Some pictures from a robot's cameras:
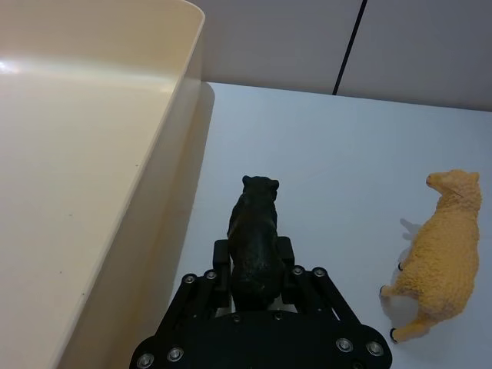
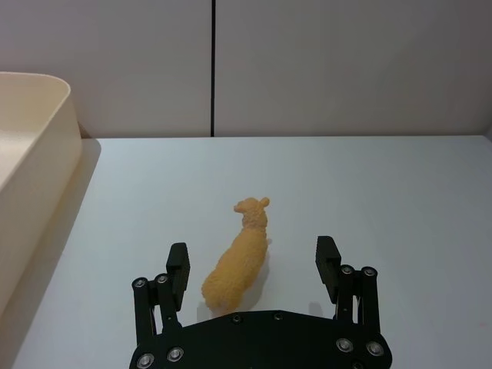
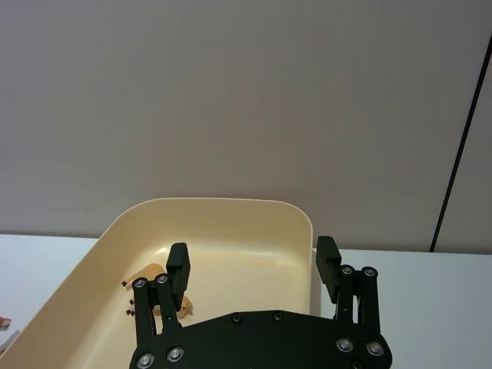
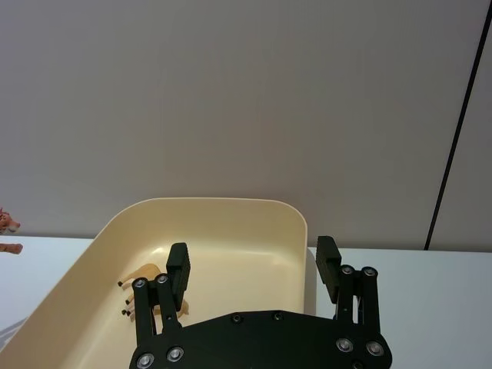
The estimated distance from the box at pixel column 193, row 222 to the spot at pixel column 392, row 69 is 29 centimeters.
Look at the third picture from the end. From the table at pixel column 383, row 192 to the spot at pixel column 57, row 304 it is 35 centimeters.
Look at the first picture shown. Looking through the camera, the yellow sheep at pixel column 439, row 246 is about 15 centimeters away.
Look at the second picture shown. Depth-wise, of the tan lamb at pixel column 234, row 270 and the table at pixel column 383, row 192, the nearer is the tan lamb.
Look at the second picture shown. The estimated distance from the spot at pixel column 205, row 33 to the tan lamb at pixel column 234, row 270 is 27 centimeters.
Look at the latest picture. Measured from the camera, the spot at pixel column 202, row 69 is 30 centimeters away.
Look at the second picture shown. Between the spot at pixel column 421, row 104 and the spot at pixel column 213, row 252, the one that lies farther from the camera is the spot at pixel column 421, row 104.
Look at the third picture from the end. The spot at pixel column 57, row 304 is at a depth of 23 centimeters.
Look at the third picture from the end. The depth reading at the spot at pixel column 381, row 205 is 35 centimeters.
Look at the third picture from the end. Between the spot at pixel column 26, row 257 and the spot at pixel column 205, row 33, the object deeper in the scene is the spot at pixel column 205, row 33.
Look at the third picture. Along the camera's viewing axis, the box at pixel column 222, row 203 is 39 centimeters out.
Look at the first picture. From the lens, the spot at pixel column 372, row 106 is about 34 centimeters away.
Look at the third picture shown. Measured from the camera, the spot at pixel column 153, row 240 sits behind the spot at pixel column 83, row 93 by 9 centimeters.
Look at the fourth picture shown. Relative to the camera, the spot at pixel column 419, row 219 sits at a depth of 36 centimeters.
